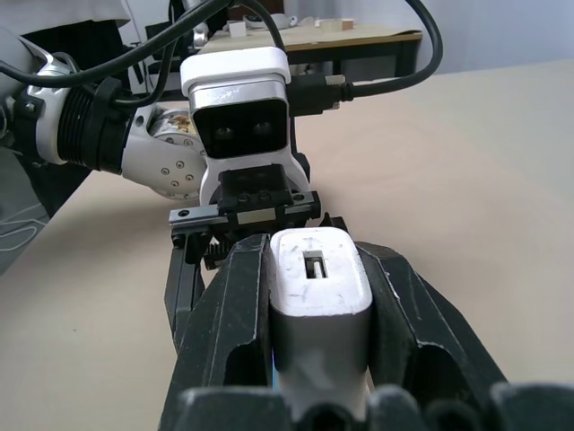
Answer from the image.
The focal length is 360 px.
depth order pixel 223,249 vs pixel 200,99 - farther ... pixel 223,249
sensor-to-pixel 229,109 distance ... 0.15 meters
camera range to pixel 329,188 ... 0.31 meters
